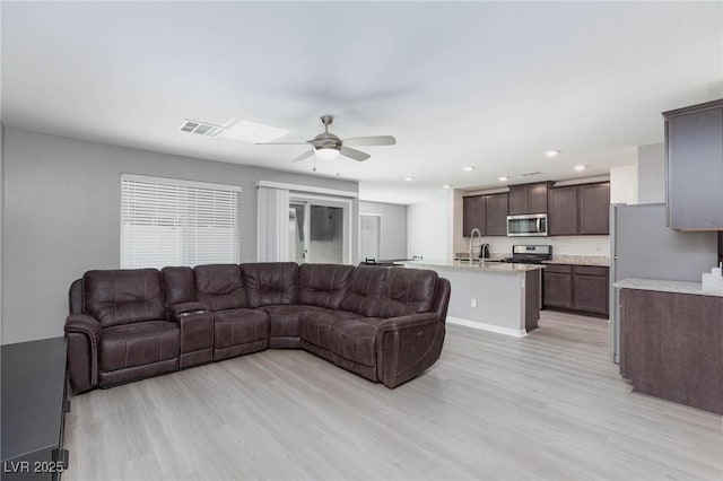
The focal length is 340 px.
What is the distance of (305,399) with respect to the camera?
111 inches

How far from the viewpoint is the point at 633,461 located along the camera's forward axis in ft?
6.56

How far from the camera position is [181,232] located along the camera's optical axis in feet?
15.4

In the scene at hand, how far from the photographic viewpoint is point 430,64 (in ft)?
7.45

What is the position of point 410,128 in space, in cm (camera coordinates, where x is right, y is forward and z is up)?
(51, 354, 118)

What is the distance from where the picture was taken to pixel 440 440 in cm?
222

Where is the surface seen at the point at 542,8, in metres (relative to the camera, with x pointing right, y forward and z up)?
(0.92, 1.72, 1.18)

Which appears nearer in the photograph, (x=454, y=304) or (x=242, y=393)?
(x=242, y=393)

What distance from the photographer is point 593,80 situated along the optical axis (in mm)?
2498

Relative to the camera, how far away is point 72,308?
11.4 feet

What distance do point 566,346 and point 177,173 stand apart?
558 centimetres

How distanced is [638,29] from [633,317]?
2288 millimetres

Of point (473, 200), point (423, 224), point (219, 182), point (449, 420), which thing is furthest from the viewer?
point (423, 224)

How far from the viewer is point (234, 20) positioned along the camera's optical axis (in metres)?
1.82

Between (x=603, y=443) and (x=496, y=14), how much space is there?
2665 millimetres

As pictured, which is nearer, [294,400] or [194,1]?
[194,1]

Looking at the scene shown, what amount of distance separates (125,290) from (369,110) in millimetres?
3240

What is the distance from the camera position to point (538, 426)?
239 cm

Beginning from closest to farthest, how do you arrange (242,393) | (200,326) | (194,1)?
(194,1), (242,393), (200,326)

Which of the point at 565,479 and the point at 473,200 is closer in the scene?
the point at 565,479

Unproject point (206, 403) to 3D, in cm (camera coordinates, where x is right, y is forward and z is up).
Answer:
(-126, 275, -133)

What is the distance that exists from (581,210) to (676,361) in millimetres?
4023

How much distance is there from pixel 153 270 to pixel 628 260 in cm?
526
